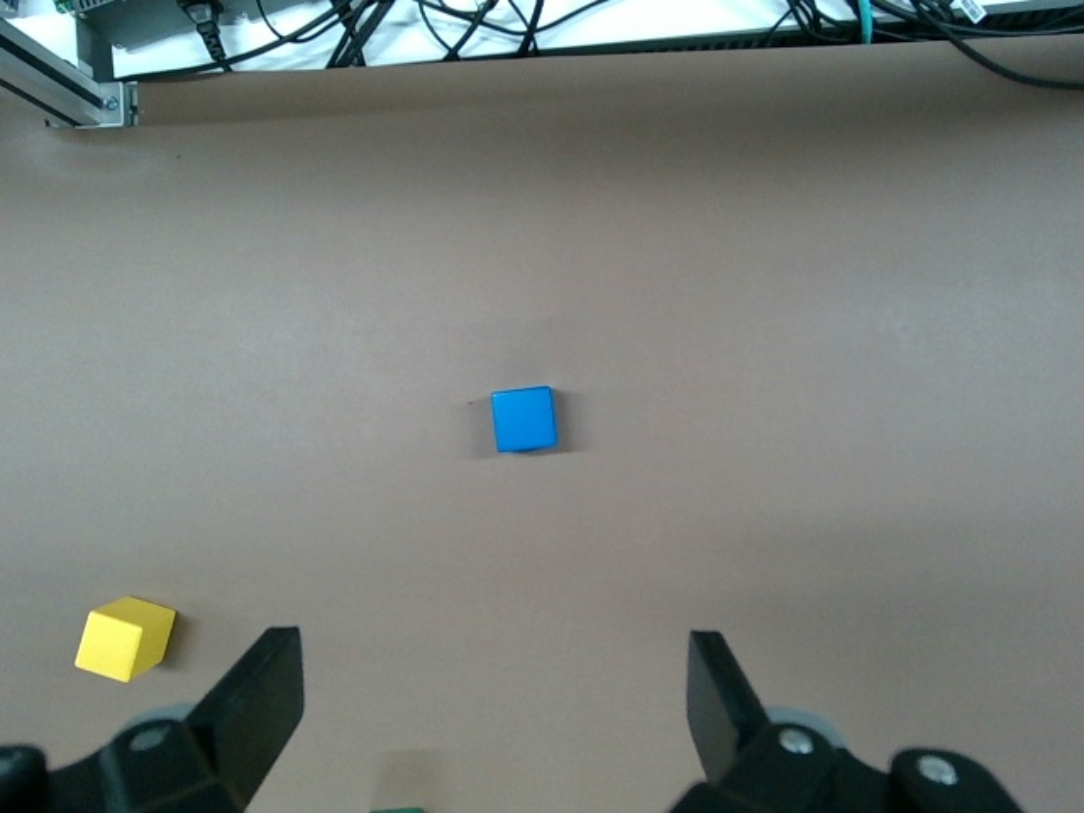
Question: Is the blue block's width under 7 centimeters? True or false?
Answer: true

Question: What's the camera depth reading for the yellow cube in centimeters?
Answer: The distance between the camera and the yellow cube comes out to 54.9 centimeters.

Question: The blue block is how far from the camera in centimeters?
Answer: Measured from the camera, the blue block is 53.7 centimeters away.

